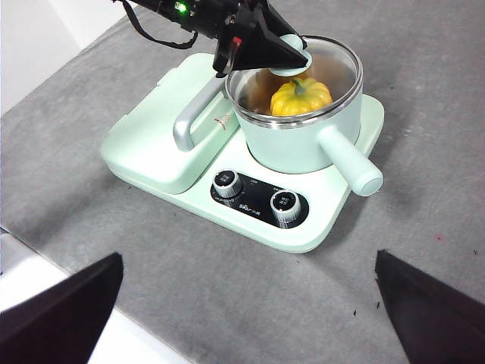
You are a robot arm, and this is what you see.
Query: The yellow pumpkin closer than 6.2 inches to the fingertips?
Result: No.
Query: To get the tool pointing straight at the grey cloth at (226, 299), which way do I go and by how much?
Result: Needs 1.1 inches left and 8.2 inches down to point at the grey cloth.
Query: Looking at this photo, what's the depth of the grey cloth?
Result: 16.1 inches, roughly.
